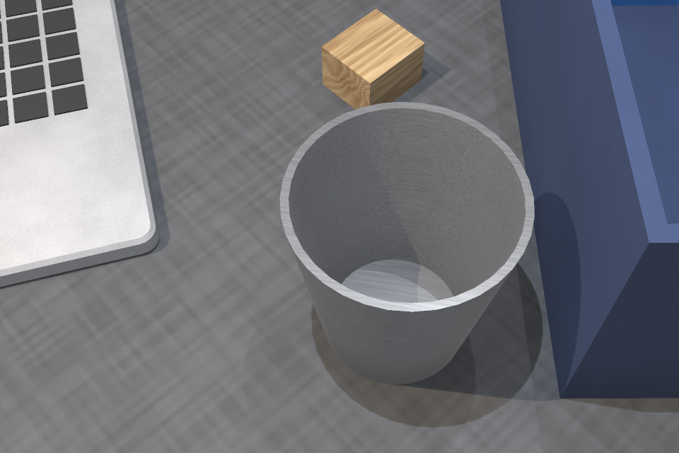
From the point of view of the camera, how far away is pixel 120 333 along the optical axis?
35.7 centimetres

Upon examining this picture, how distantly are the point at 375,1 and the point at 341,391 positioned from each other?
23.1cm

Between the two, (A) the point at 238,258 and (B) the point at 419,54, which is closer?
(A) the point at 238,258

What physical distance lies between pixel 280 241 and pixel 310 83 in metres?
0.098

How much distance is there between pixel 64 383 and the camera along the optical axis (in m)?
0.345

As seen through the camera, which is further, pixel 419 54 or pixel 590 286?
pixel 419 54

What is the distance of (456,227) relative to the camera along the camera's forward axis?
13.34 inches

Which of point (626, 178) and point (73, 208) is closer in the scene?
point (626, 178)

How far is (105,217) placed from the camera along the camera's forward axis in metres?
0.375

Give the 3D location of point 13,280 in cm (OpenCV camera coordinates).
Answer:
(-14.3, 2.4, 36.7)

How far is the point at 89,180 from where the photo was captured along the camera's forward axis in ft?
1.268

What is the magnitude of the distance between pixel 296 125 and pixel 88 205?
0.109 meters

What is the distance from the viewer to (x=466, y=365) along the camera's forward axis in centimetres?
34.8

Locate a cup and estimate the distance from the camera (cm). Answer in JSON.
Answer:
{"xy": [404, 232], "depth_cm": 35.7}

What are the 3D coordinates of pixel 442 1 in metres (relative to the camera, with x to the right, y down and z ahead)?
(0.057, -0.126, 0.467)

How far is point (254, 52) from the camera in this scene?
0.447 m

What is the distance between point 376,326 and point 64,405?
144 mm

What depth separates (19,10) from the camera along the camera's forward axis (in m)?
0.447
